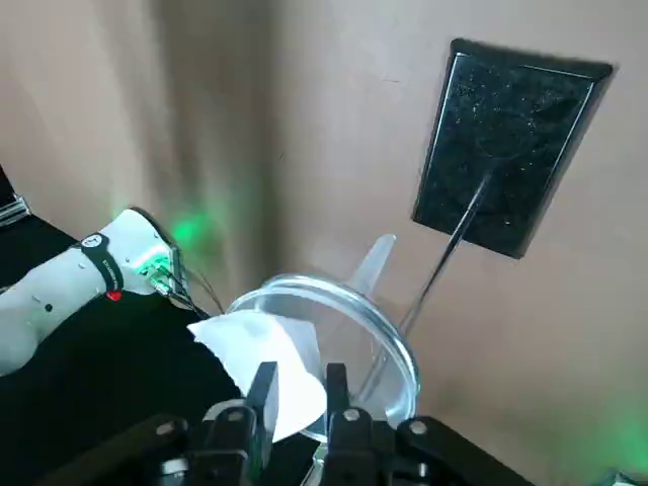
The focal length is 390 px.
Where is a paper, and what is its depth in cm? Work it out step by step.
Position in the image: (244, 338)
Endpoints: (237, 311), (318, 416)
Apparent span = sqrt((318 - 237)^2 + (416 - 311)^2) = 133 px
Real span ≈ 5.3 cm
Depth = focal length * real span / apparent span = 390 * 5.3 / 133 = 15.5 cm
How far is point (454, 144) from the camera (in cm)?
40.9
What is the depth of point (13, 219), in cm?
123.2
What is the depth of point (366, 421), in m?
0.104
